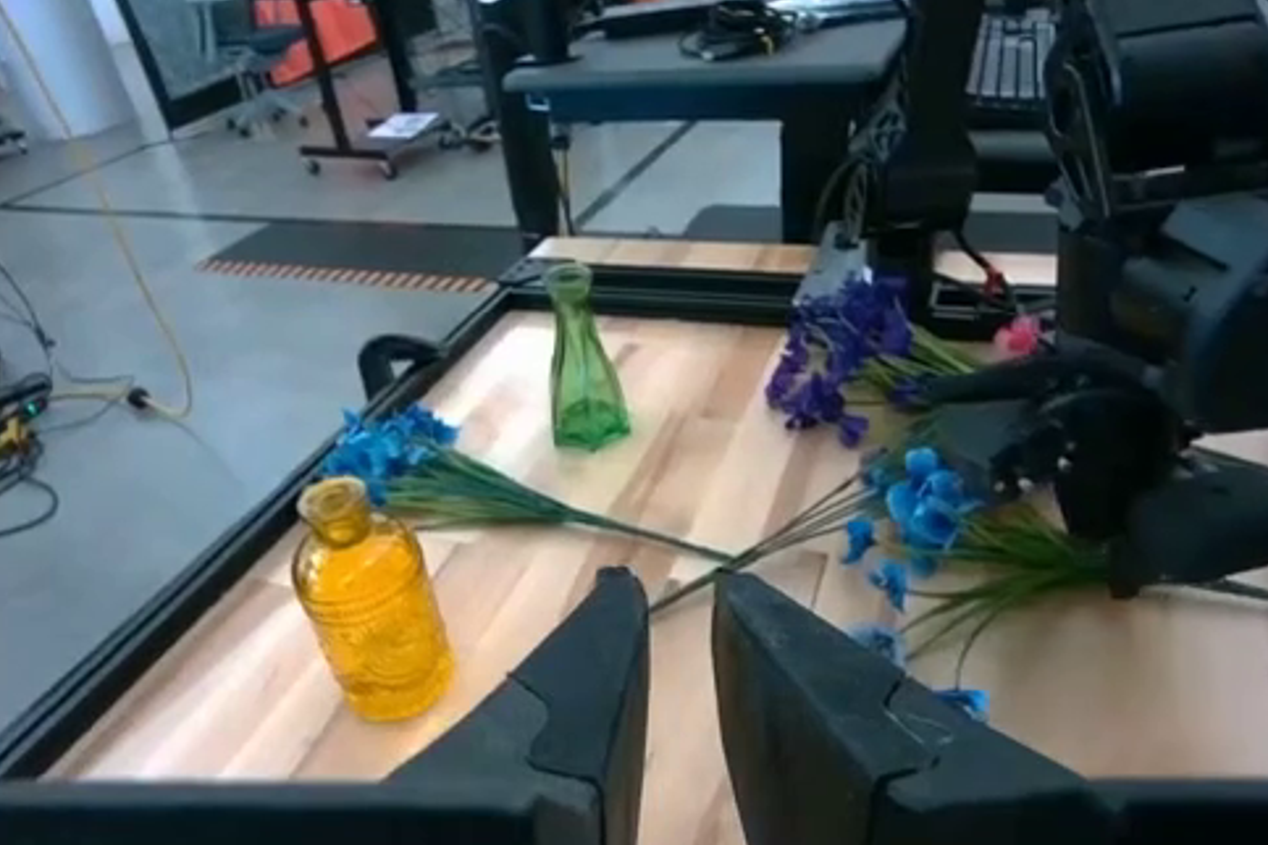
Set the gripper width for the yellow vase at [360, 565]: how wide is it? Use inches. about 2.3 inches
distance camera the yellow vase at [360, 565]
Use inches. about 16.2 inches
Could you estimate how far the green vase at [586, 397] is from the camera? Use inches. about 24.7 inches
